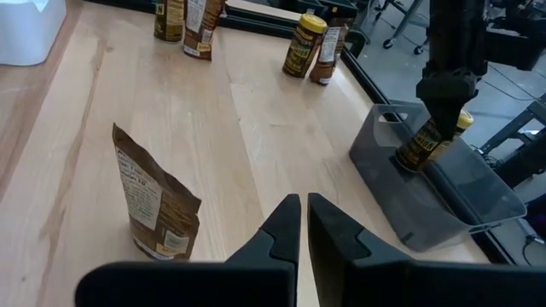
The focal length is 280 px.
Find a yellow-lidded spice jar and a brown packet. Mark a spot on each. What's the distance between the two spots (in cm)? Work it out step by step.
Yellow-lidded spice jar: pixel (311, 26), depth ≈ 48.0 cm
Brown packet: pixel (164, 205), depth ≈ 19.2 cm
Gap across the image ≈ 29.5 cm
Depth gap = 48.0 - 19.2 = 28.8 cm
Distance = sqrt(gap across the image^2 + depth gap^2) = sqrt(29.5^2 + 28.8^2) = 41.2 cm
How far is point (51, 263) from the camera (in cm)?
21.8
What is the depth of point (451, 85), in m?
0.294
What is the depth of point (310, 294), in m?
0.265
